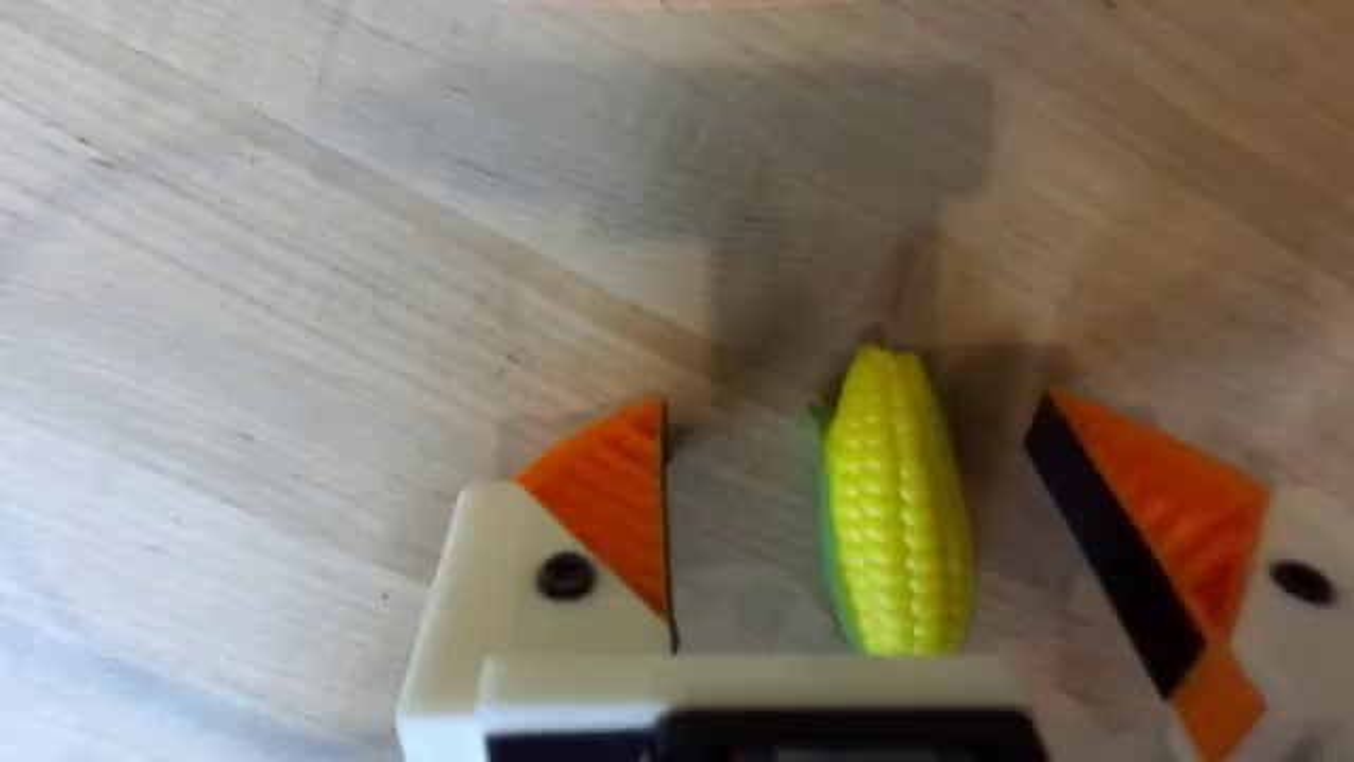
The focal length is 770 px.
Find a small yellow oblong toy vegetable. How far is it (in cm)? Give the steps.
Pixel: (895, 542)
Opposite edges: (828, 500), (961, 500)
Span in pixels = 961 − 828 = 133 px
True span ≈ 3.1 cm
Depth = focal length × true span / span in pixels = 770 × 3.1 / 133 = 17.9 cm
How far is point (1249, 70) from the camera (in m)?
0.195
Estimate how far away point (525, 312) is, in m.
0.191
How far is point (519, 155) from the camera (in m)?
0.183
